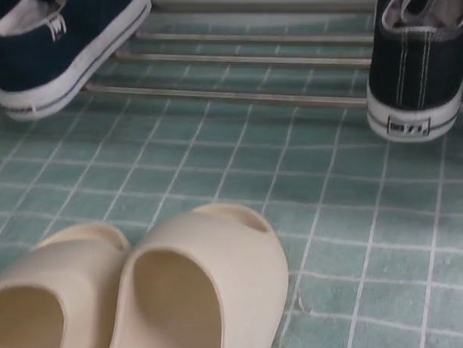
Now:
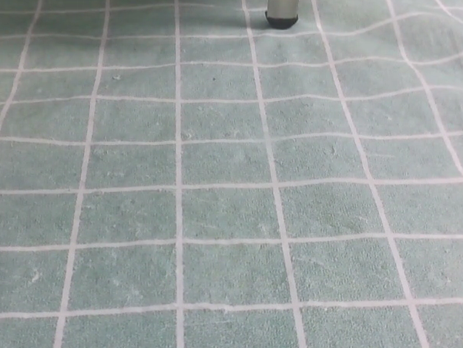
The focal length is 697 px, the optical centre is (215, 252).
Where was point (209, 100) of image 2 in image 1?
out of view
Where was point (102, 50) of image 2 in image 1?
[436, 229]
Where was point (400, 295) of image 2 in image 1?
out of view
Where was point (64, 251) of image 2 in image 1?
out of view
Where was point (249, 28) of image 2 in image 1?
out of view
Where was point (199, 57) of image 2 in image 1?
out of view
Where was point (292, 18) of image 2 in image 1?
out of view
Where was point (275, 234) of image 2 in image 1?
out of view
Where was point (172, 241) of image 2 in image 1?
out of view
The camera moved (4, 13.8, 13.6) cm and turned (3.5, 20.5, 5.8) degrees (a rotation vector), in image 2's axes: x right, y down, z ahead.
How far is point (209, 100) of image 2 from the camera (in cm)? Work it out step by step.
Same point in image 1: out of view, so can't triangulate
Estimated depth ≈ 40.2 cm
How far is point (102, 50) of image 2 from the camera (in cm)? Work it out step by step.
Same point in image 1: (436, 229)
Lens distortion: small
With the camera's turn undone = (436, 229) rotated by (-3.5, -20.5, -5.8) degrees = (179, 263)
Shift in y = 263 - 50 = 213 px
Pixels from centre = 263 - 252 = 11 px
Depth = (focal length * move down - pixels from centre * move ahead) / shift = (697 * 13.8 - 11 * 13.6) / 213 = (9618.6 - 149.6) / 213 = 9469 / 213 = 44.5 cm
